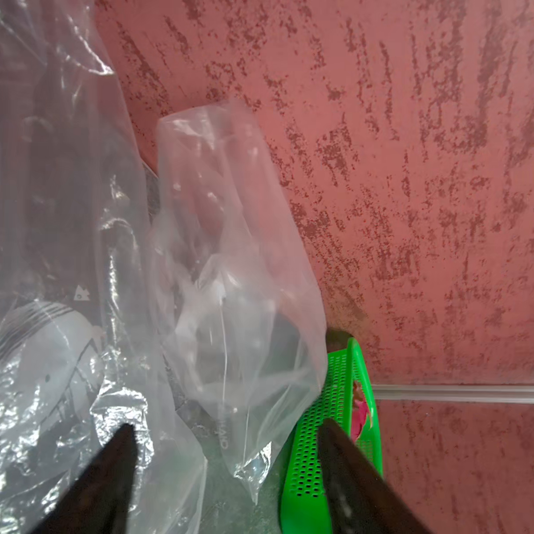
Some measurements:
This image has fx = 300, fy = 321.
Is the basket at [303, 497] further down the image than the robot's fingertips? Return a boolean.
True.
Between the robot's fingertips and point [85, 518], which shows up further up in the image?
The robot's fingertips.
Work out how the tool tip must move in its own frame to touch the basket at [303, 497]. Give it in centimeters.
Right 10.2 cm; down 35.7 cm; forward 16.6 cm.
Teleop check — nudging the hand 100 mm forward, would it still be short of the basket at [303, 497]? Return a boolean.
True
